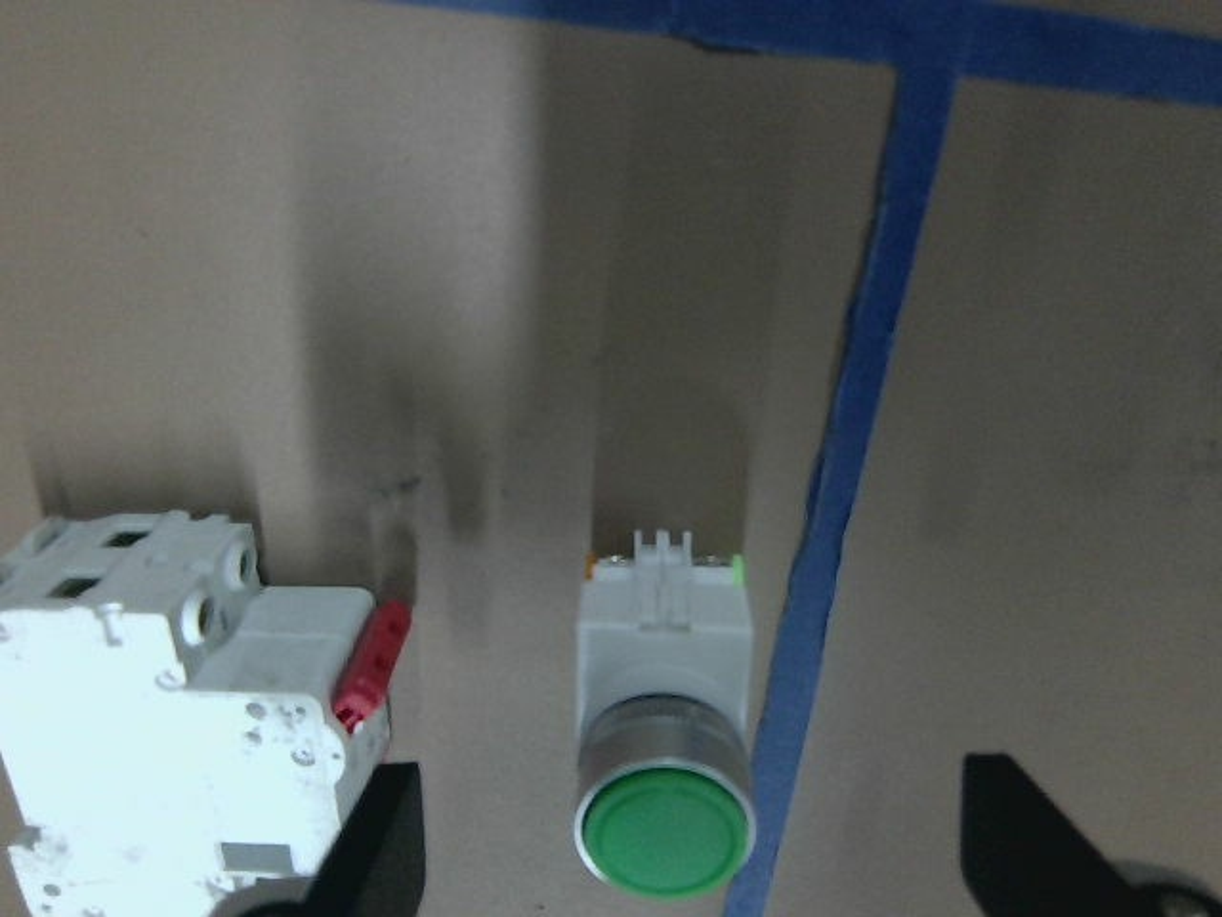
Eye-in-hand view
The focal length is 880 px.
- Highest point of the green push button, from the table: 62 mm.
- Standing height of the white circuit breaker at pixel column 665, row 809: 62 mm.
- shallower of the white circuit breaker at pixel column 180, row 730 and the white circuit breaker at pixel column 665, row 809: The white circuit breaker at pixel column 665, row 809.
